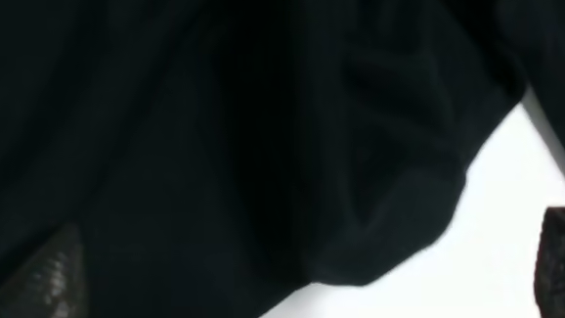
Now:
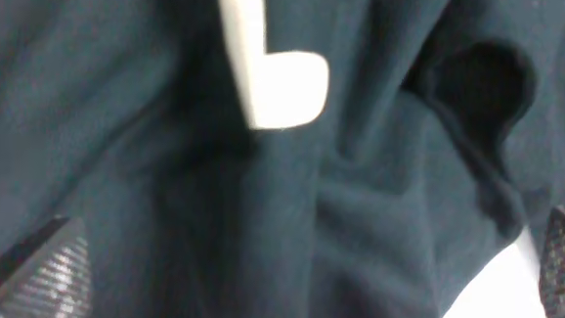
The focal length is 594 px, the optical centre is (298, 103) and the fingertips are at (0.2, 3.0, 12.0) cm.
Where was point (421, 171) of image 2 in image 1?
[429, 38]
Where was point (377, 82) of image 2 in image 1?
out of view
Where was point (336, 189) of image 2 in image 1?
[360, 52]
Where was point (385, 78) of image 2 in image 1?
out of view
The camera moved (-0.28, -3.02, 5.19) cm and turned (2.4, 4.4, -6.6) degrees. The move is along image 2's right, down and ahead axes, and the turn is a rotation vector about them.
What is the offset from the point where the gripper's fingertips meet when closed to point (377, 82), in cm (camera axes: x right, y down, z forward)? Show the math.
In image 1: out of view, so can't triangulate
Depth by eye ≈ 18.6 cm
Right of the camera = (x − centre x) × depth / focal length = (377 − 298) × 18.6 / 594 = 2.5 cm
Down from the camera = (y − centre y) × depth / focal length = (82 − 103) × 18.6 / 594 = -0.7 cm
Offset = (right, down, depth) − fingertips = (2.5, -0.7, 18.6) − (0.2, 3.0, 12.0) = (2.3, -3.7, 6.6) cm
If I closed now, would that point be between the fingertips? no
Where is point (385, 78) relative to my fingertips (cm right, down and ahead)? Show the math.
In image 1: out of view, so can't triangulate
Depth by eye ≈ 18.5 cm
Right of the camera = (x − centre x) × depth / focal length = (385 − 298) × 18.5 / 594 = 2.7 cm
Down from the camera = (y − centre y) × depth / focal length = (78 − 103) × 18.5 / 594 = -0.8 cm
Offset = (right, down, depth) − fingertips = (2.7, -0.8, 18.5) − (0.2, 3.0, 12.0) = (2.5, -3.8, 6.5) cm
If I closed now, would that point be between the fingertips? no
